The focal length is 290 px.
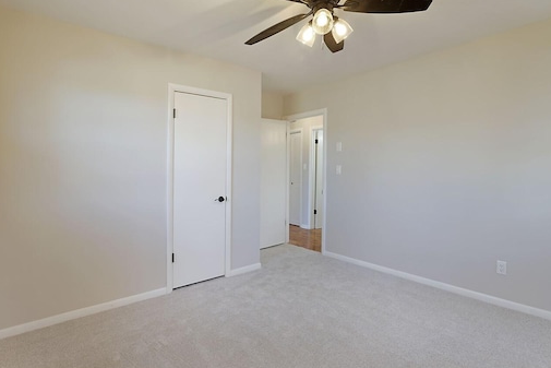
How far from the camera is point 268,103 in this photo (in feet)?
15.4

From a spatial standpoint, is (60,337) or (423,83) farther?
(423,83)

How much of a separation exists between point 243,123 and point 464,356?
2.83 metres

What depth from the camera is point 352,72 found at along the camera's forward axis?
3682 millimetres

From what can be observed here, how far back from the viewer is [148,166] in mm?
2757

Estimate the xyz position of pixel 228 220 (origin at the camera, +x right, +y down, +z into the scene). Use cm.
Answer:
(-54, 40, 336)

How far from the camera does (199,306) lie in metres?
2.66

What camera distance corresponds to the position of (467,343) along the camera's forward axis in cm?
216

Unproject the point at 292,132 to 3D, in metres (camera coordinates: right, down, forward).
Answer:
(0.35, -1.06, 6.05)

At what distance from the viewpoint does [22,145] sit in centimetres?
215

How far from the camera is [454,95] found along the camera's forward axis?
2.96 meters

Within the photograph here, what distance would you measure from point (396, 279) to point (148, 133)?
3.04m

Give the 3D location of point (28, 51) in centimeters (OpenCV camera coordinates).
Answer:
(-187, -100, 215)

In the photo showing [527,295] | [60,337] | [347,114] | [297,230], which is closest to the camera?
[60,337]

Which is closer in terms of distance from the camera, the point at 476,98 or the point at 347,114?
the point at 476,98

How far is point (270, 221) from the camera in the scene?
4612 mm

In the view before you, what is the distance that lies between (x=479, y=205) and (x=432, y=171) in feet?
1.74

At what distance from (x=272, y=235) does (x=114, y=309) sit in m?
2.48

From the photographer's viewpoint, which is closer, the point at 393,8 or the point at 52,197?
the point at 393,8

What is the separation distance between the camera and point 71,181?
2.36m

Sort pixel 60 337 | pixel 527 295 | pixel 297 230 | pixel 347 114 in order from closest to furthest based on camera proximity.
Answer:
pixel 60 337 < pixel 527 295 < pixel 347 114 < pixel 297 230

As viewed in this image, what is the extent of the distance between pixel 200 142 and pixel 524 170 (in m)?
2.99

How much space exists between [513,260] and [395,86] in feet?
6.75
